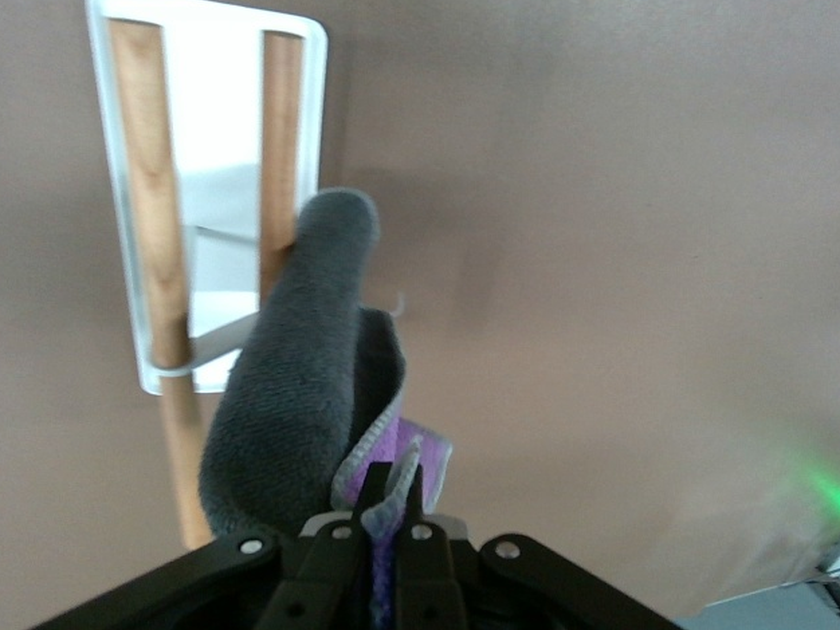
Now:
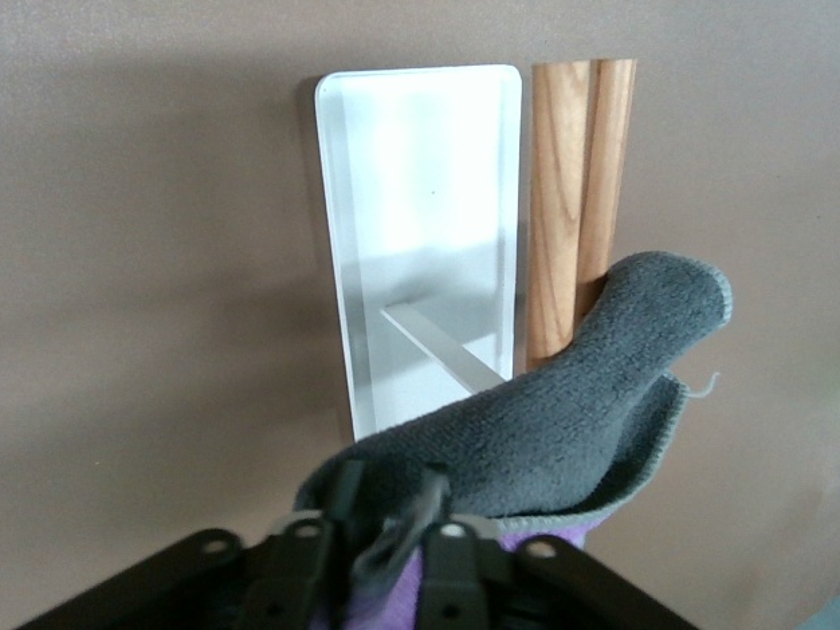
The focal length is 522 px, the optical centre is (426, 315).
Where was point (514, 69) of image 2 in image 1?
[318, 24]
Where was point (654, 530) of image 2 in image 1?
[472, 504]
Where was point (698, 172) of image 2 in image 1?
[545, 174]
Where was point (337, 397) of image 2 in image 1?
[117, 297]
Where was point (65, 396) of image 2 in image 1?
out of view
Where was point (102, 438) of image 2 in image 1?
out of view
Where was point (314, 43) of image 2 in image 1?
out of view
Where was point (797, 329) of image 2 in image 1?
[657, 357]
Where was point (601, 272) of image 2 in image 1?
[279, 237]
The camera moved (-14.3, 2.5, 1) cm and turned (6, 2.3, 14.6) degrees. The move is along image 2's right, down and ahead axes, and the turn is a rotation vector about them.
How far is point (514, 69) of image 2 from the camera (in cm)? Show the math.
Same point in image 1: (318, 24)
Lens distortion: small
Corrected for the turn = (318, 24) rotated by (-6, -2.3, -14.6) degrees = (241, 126)
Parallax in x = 241 - 514 = -273 px
Pixels from centre = 241 - 426 = -185 px
Depth = (focal length * move right - pixels from centre * move ahead) / parallax = (522 * (-14.3) - (-185) * 1) / (-273) = (-7464.6 - (-185)) / (-273) = -7279.6 / (-273) = 26.7 cm
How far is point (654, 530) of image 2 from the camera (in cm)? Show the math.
Same point in image 1: (472, 504)
Lens distortion: small
Corrected for the turn = (472, 504) rotated by (-6, -2.3, -14.6) degrees = (508, 551)
Parallax in x = 508 - 654 = -146 px
Pixels from centre = 508 - 426 = 82 px
Depth = (focal length * move right - pixels from centre * move ahead) / parallax = (522 * (-14.3) - 82 * 1) / (-146) = (-7464.6 - 82) / (-146) = -7546.6 / (-146) = 51.7 cm
